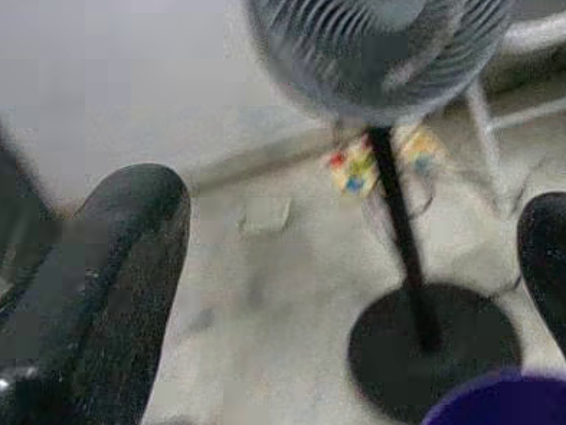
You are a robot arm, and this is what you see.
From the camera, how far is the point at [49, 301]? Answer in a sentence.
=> The photo places the point at [49, 301] at a depth of 0.064m.
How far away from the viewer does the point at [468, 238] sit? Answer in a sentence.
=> The point at [468, 238] sits 1.136m from the camera.
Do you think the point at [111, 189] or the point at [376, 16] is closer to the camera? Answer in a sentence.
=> Looking at the point at [111, 189] and the point at [376, 16], what sits nearer the lens is the point at [111, 189].
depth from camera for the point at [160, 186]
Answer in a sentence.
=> The range from the camera to the point at [160, 186] is 0.092m.
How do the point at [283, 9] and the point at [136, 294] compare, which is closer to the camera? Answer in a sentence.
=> Of the two, the point at [283, 9] and the point at [136, 294], the one nearest the camera is the point at [136, 294].
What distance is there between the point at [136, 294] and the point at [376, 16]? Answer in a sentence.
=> distance from the point at [136, 294] to the point at [376, 16] is roughly 0.486m
